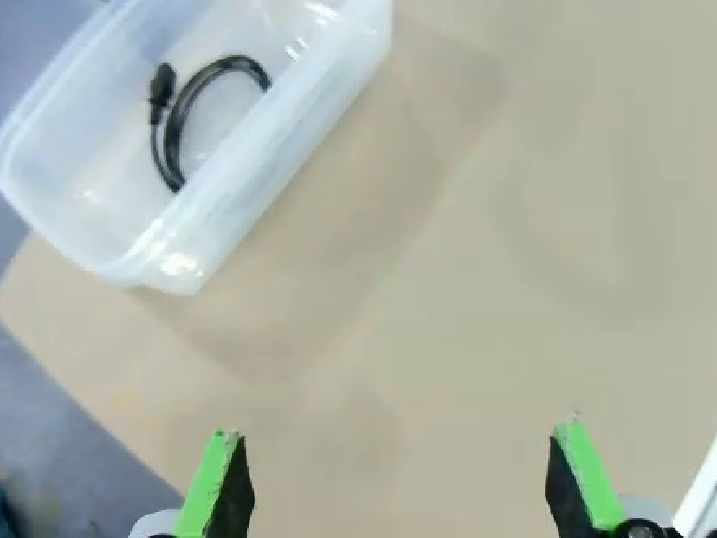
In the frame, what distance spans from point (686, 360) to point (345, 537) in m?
0.276

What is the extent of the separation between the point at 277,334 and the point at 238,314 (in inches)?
1.45

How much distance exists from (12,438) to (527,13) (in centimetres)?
167.7

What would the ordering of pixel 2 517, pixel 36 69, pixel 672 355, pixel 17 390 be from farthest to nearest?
pixel 36 69, pixel 17 390, pixel 2 517, pixel 672 355

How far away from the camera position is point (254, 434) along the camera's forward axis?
41.8 cm

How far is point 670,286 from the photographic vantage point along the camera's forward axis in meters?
0.394

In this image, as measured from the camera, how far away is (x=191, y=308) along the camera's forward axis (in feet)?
1.508

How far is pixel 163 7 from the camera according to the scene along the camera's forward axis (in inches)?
18.70

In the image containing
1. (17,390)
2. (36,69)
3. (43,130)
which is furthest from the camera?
(36,69)

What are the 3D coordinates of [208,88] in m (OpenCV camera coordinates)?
(-0.139, -0.166, 0.515)

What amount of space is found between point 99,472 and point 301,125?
1298 millimetres

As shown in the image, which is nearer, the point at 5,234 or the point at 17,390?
the point at 17,390

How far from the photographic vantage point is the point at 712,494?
1.528 ft

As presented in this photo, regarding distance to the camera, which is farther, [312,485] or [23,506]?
[23,506]

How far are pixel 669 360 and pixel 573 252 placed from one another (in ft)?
0.351

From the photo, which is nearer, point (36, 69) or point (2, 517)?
point (2, 517)

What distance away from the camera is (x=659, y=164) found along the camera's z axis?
0.425m

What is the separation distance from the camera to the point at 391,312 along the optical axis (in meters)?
0.428

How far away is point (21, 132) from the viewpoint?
1.387ft

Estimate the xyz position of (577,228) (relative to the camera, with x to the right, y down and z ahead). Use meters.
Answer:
(0.164, -0.032, 0.422)

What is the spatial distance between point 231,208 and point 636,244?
301mm

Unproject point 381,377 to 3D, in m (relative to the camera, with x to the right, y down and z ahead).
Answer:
(0.016, 0.077, 0.414)

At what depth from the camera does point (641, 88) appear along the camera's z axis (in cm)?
45.0
